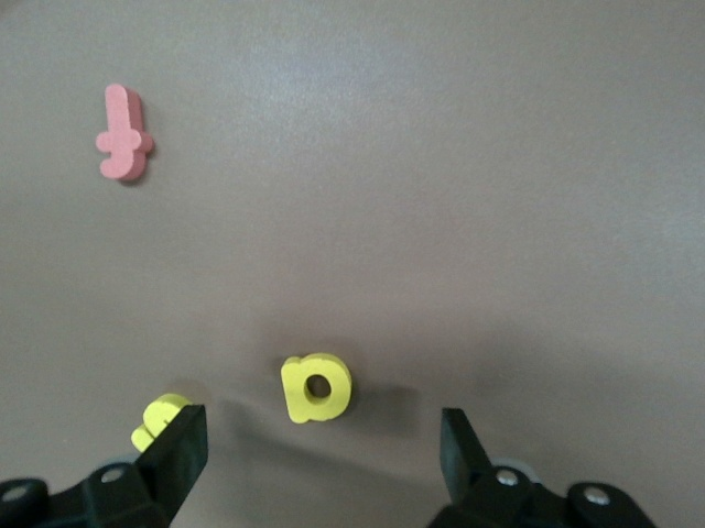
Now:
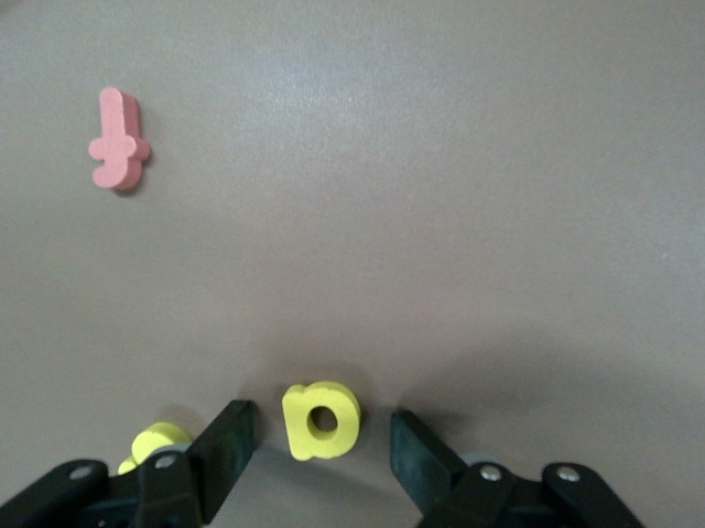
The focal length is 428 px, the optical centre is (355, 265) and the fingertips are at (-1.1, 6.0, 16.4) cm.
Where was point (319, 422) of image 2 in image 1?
[314, 389]
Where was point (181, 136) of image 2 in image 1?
[182, 130]
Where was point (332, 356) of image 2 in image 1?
[326, 331]
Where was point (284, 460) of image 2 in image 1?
[284, 423]
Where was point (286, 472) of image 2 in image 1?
[287, 435]
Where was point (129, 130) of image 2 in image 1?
[134, 124]
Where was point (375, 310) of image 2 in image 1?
[364, 289]
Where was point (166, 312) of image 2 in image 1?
[171, 293]
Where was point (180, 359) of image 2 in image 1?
[185, 336]
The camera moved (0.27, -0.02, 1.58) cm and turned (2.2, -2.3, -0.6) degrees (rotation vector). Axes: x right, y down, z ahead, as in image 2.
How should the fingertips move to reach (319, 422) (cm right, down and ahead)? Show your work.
In image 1: (314, 389)
Lens distortion: small
Without the rotation = (314, 389) rotated by (-2.2, 2.3, 0.6) degrees = (330, 406)
Disparity in y = 406 - 422 = -16 px
Pixels from centre = 406 - 265 = 141 px
Depth = (focal length * move down - pixels from centre * move ahead) / disparity = (428 * (-0.02) - 141 * 1.58) / (-16) = (-8.56 - 222.78) / (-16) = -231.34 / (-16) = 14.5 cm
Right of the camera = (x - centre x) * depth / focal length = (319 - 355) * 14.5 / 428 = -1.2 cm
Down from the camera = (y - centre y) * depth / focal length = (422 - 265) * 14.5 / 428 = 5.3 cm
Offset = (right, down, depth) - fingertips = (-1.2, 5.3, 14.5) - (-1.1, 6.0, 16.4) = (-0.1, -0.7, -1.9) cm
Between the fingers? yes
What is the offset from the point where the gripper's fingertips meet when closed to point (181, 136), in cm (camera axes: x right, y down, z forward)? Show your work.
In image 1: (182, 130)
Lens distortion: small
Without the rotation = (182, 130) rotated by (-2.2, 2.3, 0.6) degrees = (205, 148)
Disparity in x = 205 - 181 = 24 px
Pixels from centre = 205 - 355 = -150 px
Depth = (focal length * move right - pixels from centre * move ahead) / disparity = (428 * 0.27 - (-150) * 1.58) / 24 = (115.56 - (-237)) / 24 = 352.56 / 24 = 14.7 cm
Right of the camera = (x - centre x) * depth / focal length = (181 - 355) * 14.7 / 428 = -6.0 cm
Down from the camera = (y - centre y) * depth / focal length = (136 - 265) * 14.7 / 428 = -4.4 cm
Offset = (right, down, depth) - fingertips = (-6.0, -4.4, 14.7) - (-1.1, 6.0, 16.4) = (-4.9, -10.4, -1.7) cm
Between the fingers? no
